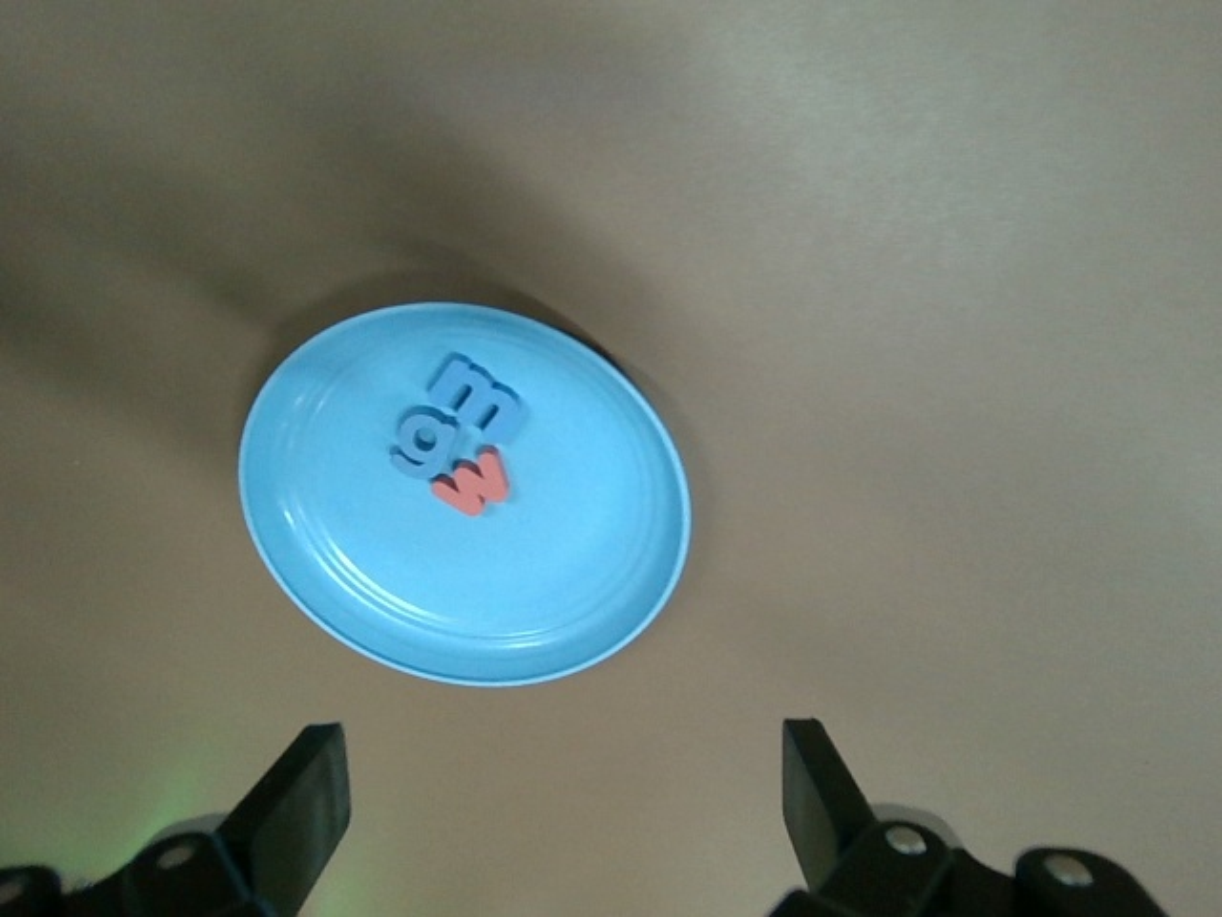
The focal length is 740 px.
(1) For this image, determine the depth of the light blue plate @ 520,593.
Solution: around 36.3 cm
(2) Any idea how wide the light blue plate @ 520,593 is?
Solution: around 19.3 cm
